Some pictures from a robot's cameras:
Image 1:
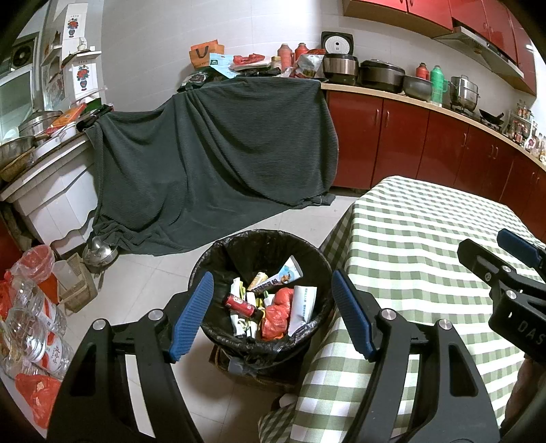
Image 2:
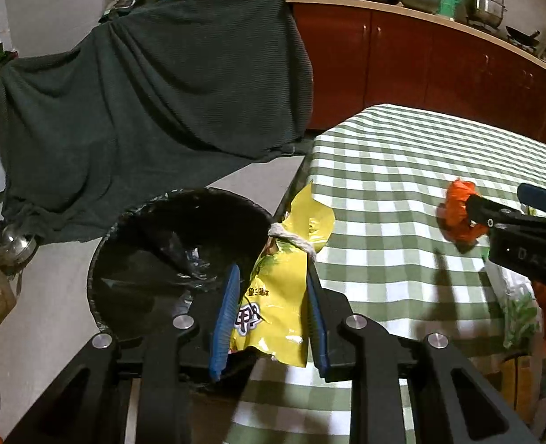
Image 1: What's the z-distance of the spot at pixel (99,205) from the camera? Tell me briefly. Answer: It's 995 mm away.
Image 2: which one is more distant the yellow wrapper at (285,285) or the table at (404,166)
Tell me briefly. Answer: The table is further.
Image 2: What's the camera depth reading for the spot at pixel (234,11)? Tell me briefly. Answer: Around 929 mm.
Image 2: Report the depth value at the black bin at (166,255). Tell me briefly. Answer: I'd estimate 357 mm.
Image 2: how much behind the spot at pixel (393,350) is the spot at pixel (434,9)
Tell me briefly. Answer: It's 780 mm deeper.
